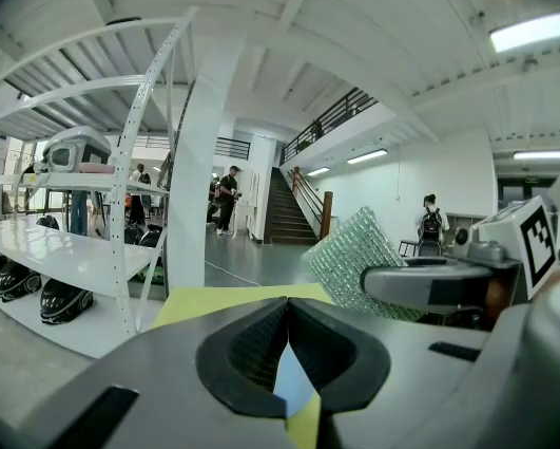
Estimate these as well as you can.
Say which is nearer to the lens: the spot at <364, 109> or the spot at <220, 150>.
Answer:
spot at <364, 109>
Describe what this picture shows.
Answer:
A wide-angle view over dark gripper jaws shows a large white indoor space with a shelving unit on the left, a sheet of bubble wrap, a staircase and a few people in the background.
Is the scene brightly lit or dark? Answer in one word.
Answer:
Bright
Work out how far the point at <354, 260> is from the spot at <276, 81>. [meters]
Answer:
6.86
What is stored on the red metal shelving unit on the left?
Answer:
The shelving unit is white, not red.
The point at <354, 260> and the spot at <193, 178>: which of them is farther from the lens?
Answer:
spot at <193, 178>
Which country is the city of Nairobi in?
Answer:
Kenya
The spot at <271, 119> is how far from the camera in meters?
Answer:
5.63
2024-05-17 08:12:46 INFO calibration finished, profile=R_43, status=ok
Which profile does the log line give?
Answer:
The log line gives the profile as R_43.
